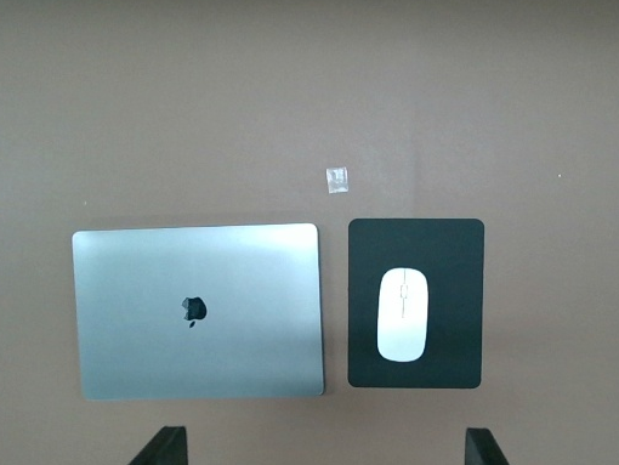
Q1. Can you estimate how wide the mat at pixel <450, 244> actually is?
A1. Probably around 16.2 cm.

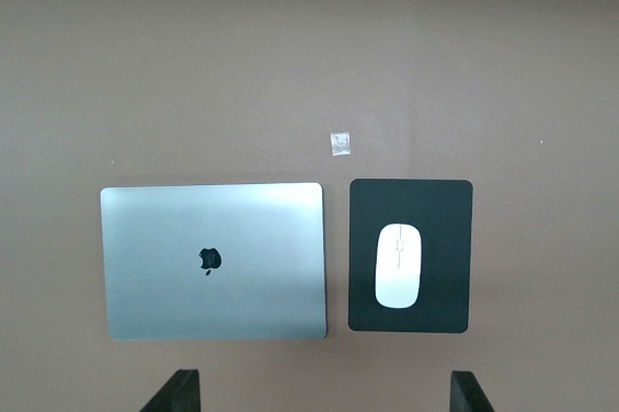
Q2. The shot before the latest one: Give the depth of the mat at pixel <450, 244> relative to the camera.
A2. Roughly 56.8 cm.

